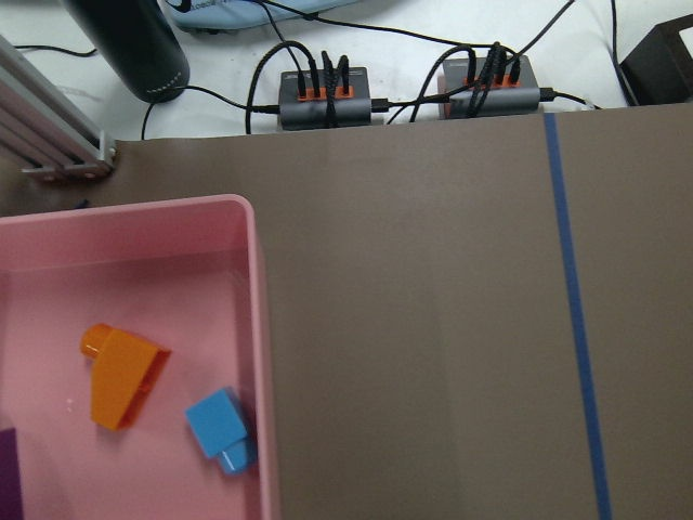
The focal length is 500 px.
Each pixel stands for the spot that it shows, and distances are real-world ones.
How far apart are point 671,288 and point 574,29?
328 millimetres

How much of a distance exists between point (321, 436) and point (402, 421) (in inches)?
2.46

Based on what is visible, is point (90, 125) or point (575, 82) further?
point (575, 82)

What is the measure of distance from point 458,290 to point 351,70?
0.911 ft

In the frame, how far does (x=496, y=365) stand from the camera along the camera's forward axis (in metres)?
0.390

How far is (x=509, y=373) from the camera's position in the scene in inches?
15.31

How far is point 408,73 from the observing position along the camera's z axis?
1.830 feet

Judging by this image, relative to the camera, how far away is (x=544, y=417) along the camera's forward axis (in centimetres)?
38.2

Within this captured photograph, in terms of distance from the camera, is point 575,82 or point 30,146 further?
point 575,82

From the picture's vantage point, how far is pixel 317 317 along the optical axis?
397 millimetres

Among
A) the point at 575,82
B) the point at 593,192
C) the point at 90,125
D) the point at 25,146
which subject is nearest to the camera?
the point at 25,146

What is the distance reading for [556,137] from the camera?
0.429 meters

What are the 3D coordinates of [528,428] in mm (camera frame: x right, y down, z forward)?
(138, 129, 380)

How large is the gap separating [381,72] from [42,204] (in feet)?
1.190

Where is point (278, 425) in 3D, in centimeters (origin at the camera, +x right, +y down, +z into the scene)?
(-5.2, 12.7, 38.0)

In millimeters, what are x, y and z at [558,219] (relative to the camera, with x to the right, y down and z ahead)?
(174, -32, 414)

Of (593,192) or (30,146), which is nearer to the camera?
(30,146)

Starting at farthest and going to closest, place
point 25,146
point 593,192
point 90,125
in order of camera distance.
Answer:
point 593,192 > point 90,125 > point 25,146

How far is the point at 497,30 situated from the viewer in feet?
1.862

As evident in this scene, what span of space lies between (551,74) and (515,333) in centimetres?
32.2

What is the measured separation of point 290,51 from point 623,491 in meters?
0.484

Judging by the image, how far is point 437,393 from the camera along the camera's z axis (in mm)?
385

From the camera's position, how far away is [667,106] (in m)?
0.434
